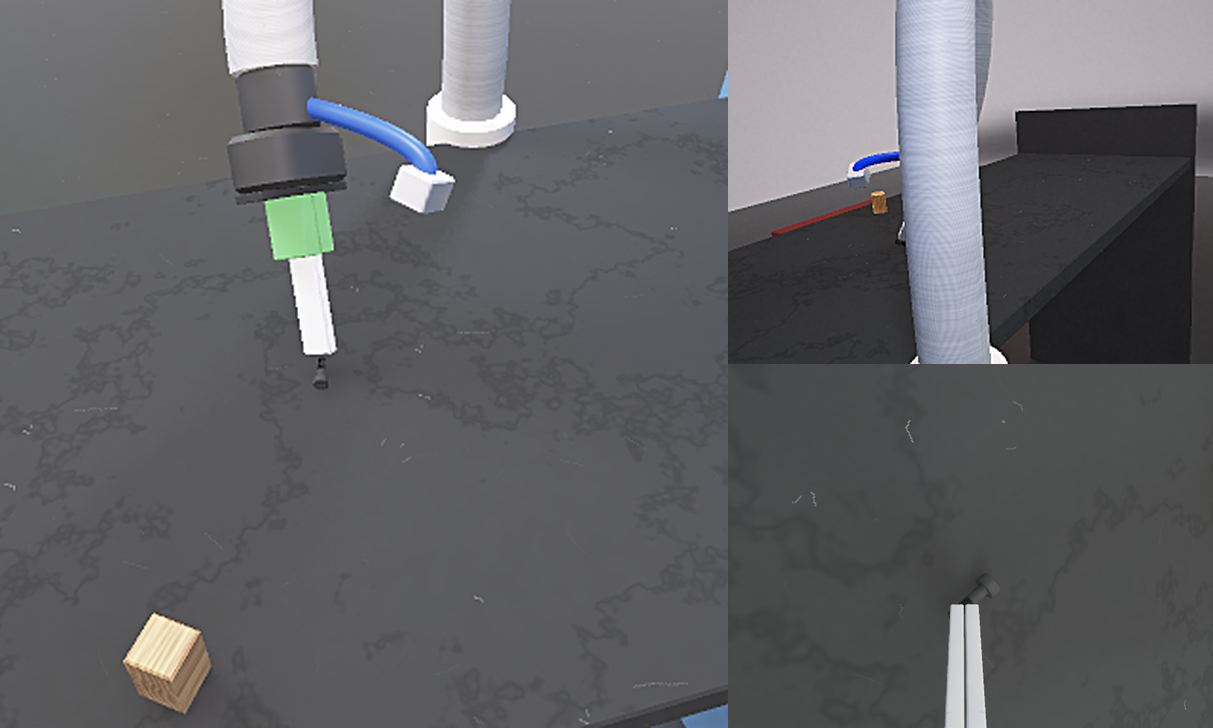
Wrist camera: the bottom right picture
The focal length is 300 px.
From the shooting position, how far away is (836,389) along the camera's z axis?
115 mm

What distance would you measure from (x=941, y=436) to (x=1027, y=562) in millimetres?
77

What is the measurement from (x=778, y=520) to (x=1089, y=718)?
20.8 cm

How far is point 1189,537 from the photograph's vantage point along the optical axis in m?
0.23

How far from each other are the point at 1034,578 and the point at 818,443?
0.12 m

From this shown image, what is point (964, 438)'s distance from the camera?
14.1 cm

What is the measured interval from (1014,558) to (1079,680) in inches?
3.72

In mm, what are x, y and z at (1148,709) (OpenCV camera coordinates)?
(131, 121, 224)

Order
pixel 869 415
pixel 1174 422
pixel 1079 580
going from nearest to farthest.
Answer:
pixel 869 415, pixel 1079 580, pixel 1174 422

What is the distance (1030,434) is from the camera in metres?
0.16

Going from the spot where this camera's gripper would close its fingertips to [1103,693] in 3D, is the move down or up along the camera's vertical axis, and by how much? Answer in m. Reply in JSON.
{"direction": "down", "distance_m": 0.065}

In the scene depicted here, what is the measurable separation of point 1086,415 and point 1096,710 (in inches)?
7.28

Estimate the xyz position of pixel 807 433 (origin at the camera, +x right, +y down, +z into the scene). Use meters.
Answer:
(-0.060, -0.042, 0.112)

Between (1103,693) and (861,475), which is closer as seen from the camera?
(861,475)

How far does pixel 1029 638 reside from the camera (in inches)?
6.61

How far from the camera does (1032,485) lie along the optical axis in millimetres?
160

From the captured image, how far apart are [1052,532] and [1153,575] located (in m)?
0.10

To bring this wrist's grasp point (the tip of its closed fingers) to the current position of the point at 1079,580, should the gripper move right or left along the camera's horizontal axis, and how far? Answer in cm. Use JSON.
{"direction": "right", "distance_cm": 6.8}

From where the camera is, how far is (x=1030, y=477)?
160 mm

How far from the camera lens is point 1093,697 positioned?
0.642 feet

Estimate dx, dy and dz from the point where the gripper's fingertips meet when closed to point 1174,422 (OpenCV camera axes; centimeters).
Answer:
(14.5, -11.8, 8.0)

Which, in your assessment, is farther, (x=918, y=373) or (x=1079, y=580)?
(x=1079, y=580)

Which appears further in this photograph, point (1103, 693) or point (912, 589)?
point (1103, 693)

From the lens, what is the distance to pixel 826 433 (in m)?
0.12

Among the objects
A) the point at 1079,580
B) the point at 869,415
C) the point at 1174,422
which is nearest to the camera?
the point at 869,415

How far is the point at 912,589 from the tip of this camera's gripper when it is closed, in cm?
2.7

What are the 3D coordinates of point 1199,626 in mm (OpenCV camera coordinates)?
(186, 66, 247)
